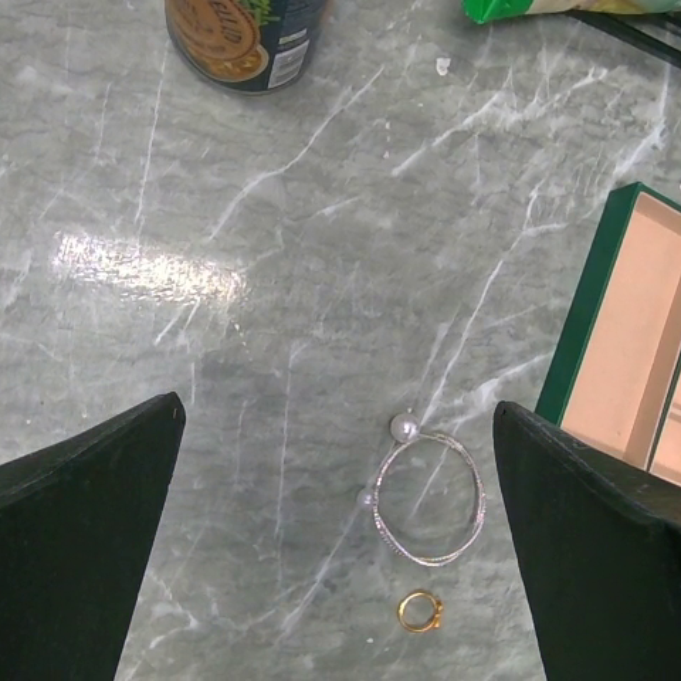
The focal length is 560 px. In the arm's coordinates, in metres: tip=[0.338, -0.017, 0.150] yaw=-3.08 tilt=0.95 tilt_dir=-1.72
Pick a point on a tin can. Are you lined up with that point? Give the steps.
Tin can: at (250, 46)
Where the gripper would land, going straight down: (270, 387)
Error right in the picture ≈ -0.018 m
Error up in the picture ≈ 0.142 m
Picture right, in the arm's axes = (cos(yaw), sin(yaw)) = (cos(-3.08), sin(-3.08)) = (-0.998, -0.062)
Picture up, in the arm's axes = (-sin(yaw), cos(yaw)) = (0.062, -0.998)
Move = error right × picture right + error up × picture up = -0.018 × (-0.998, -0.062) + 0.142 × (0.062, -0.998) = (0.027, -0.141) m
New position = tip + move = (0.338, -0.017) + (0.027, -0.141) = (0.365, -0.158) m
Distance to move = √(0.027² + (-0.141)²) = 0.144 m
Lined up (within 0.02 m)? 0.144 ≥ 0.02, so no
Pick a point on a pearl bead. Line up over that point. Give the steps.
Pearl bead: at (405, 426)
Where the gripper would land, going straight down: (270, 387)
Error right in the picture ≈ 0.069 m
Error up in the picture ≈ -0.020 m
Picture right, in the arm's axes = (cos(yaw), sin(yaw)) = (cos(-3.08), sin(-3.08)) = (-0.998, -0.062)
Picture up, in the arm's axes = (-sin(yaw), cos(yaw)) = (0.062, -0.998)
Move = error right × picture right + error up × picture up = 0.069 × (-0.998, -0.062) + (-0.020) × (0.062, -0.998) = (-0.070, 0.016) m
New position = tip + move = (0.338, -0.017) + (-0.070, 0.016) = (0.268, -0.001) m
Distance to move = √((-0.070)² + 0.016²) = 0.072 m
Lined up to begin with (within 0.02 m)? 0.072 ≥ 0.02, so no
